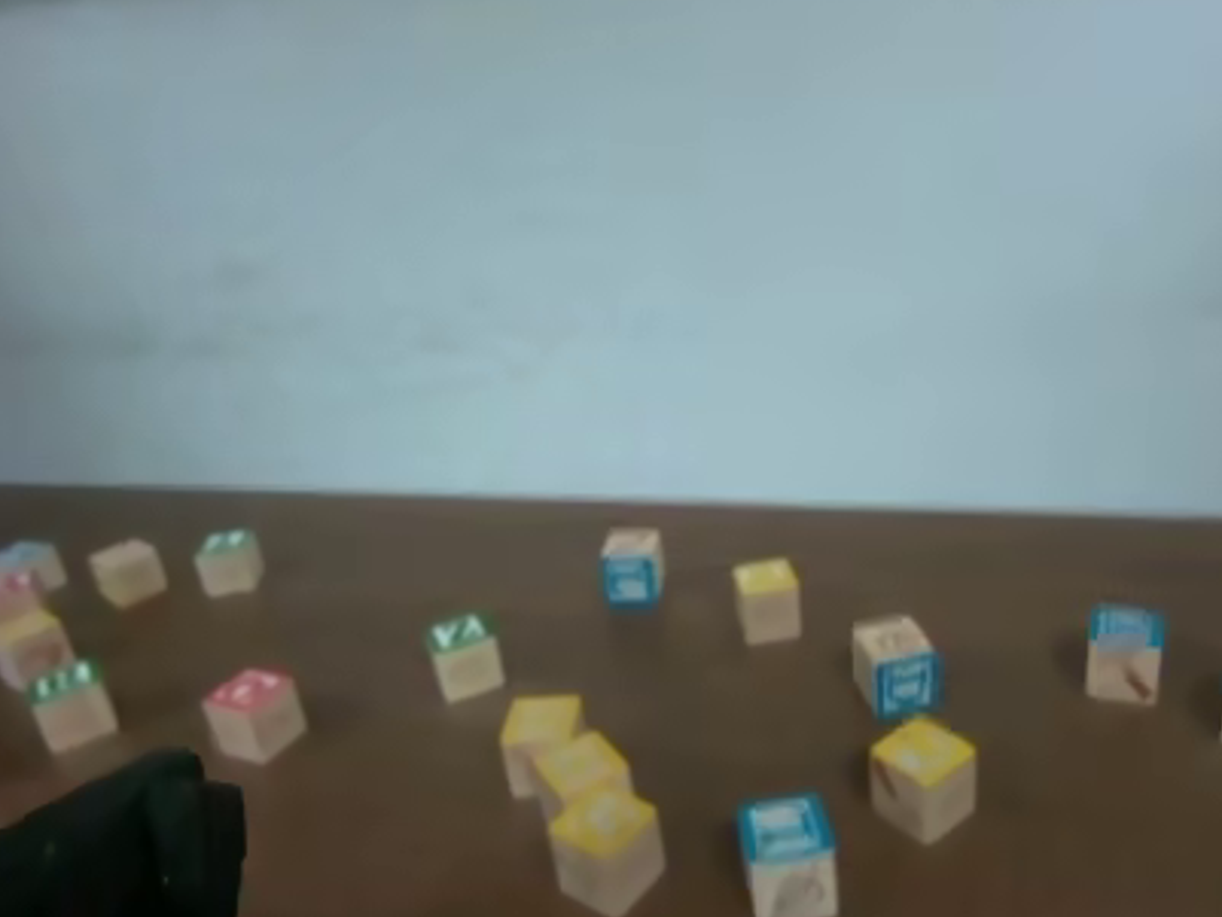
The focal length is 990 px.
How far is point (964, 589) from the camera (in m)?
0.554
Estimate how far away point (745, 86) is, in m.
0.578
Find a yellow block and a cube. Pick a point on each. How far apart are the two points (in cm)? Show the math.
Yellow block: at (607, 814), depth ≈ 37.2 cm
Cube: at (784, 821), depth ≈ 36.0 cm
Gap in the image plane ≈ 6.6 cm
Depth gap = 37.2 - 36.0 = 1.2 cm
Straight-line distance = sqrt(gap in the image plane^2 + depth gap^2) = sqrt(6.6^2 + 1.2^2) = 6.7 cm
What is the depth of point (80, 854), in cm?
7.4
